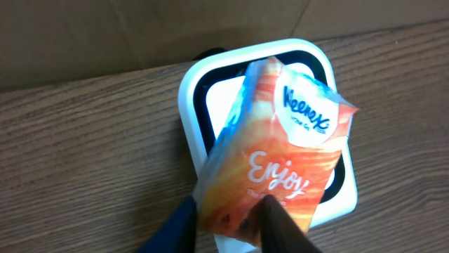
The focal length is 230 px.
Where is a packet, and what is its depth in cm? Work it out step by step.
Location: (275, 154)
Edge pixels: (237, 238), (309, 77)
Apparent size = √((309 − 237)² + (238 − 77)²) = 176 px
Physical size ≈ 6.7 cm
Distance = focal length × physical size ÷ apparent size = 230 × 6.7 ÷ 176 = 8.8 cm
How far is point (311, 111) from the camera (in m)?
0.08
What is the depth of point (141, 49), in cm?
19.1
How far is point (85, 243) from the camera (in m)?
0.17
